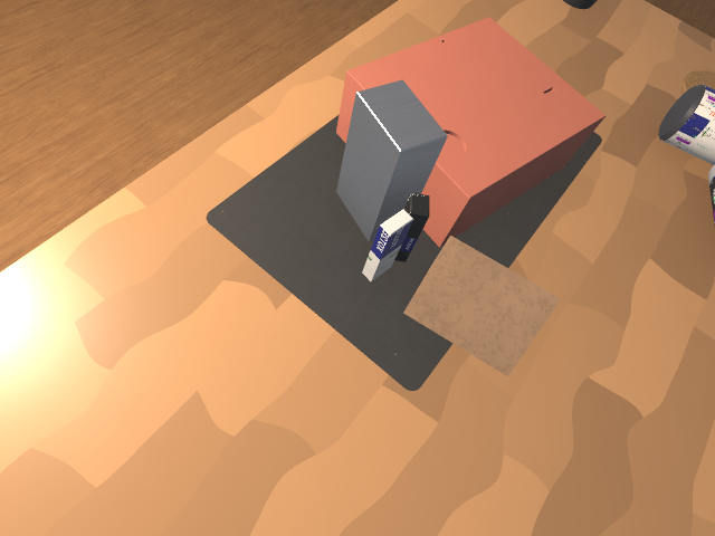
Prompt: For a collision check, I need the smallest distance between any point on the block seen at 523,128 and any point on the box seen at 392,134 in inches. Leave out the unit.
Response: 0.2

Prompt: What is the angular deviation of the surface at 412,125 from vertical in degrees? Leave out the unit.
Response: 90

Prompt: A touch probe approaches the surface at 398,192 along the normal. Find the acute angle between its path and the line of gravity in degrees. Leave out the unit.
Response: 90

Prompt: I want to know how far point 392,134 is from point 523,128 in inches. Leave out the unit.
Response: 6.0

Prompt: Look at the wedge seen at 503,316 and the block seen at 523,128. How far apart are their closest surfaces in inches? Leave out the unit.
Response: 0.8

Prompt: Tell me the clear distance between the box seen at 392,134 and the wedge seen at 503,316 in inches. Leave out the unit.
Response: 1.7

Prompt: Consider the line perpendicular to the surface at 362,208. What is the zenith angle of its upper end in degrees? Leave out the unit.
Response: 90

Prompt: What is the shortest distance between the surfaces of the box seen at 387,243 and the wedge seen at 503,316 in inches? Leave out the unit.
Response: 1.1

